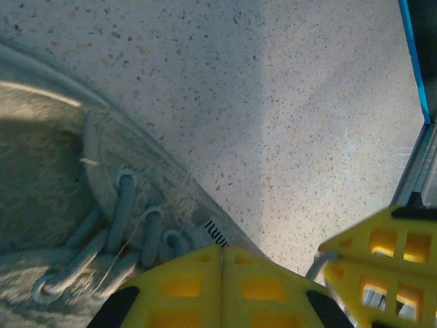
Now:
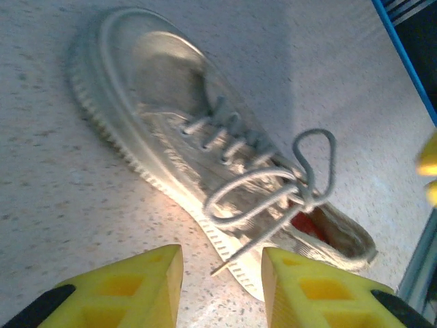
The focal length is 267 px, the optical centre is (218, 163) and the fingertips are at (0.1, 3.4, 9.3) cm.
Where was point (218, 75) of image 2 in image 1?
[108, 128]
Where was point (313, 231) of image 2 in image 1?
out of view
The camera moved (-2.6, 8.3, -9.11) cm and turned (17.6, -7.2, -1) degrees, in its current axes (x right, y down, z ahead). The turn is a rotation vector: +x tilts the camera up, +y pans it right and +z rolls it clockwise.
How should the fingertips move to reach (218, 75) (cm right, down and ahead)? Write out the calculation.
Match in image 1: (108, 128)
Lens distortion: small
Corrected for the turn = (108, 128) rotated by (-17.6, 7.2, 1) degrees = (145, 209)
Shift in y = 209 - 75 = 134 px
Pixels from centre = 209 - 163 = 46 px
Depth = (focal length * move down - pixels from centre * move ahead) / shift = (267 * 8.3 - 46 * (-9.11)) / 134 = (2216.1 - (-419.06)) / 134 = 2635.16 / 134 = 19.7 cm
Right of the camera = (x - centre x) * depth / focal length = (218 - 218) * 19.7 / 267 = 0.0 cm
Down from the camera = (y - centre y) * depth / focal length = (75 - 163) * 19.7 / 267 = -6.5 cm
Offset = (right, down, depth) - fingertips = (0.0, -6.5, 19.7) - (0.1, 3.4, 9.3) = (-0.1, -9.9, 10.4) cm
Is that point where the fingertips would close? no
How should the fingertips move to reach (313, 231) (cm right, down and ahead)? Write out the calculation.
Match in image 1: out of view, so can't triangulate
Depth ~ 18.8 cm
Right of the camera = (x - centre x) * depth / focal length = (313 - 218) * 18.8 / 267 = 6.7 cm
Down from the camera = (y - centre y) * depth / focal length = (231 - 163) * 18.8 / 267 = 4.8 cm
Offset = (right, down, depth) - fingertips = (6.7, 4.8, 18.8) - (0.1, 3.4, 9.3) = (6.6, 1.4, 9.5) cm
Is that point where the fingertips would close? no
